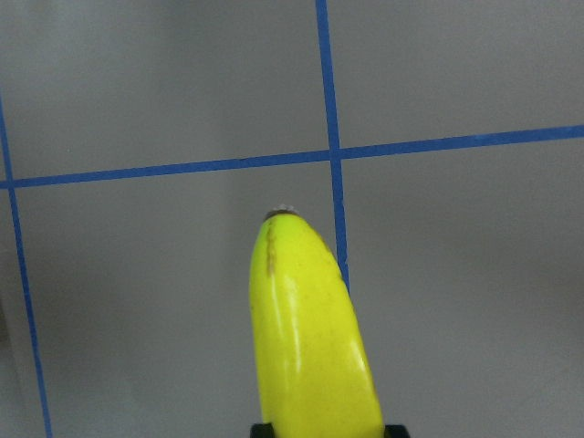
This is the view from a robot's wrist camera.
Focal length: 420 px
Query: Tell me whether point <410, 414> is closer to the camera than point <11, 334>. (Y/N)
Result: Y
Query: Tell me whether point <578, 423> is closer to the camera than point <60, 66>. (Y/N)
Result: Y
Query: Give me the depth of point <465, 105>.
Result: 36.2 centimetres
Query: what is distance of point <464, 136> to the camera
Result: 36.5 centimetres
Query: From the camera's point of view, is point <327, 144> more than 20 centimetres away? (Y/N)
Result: Y
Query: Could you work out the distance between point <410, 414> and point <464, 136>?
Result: 26.9 centimetres
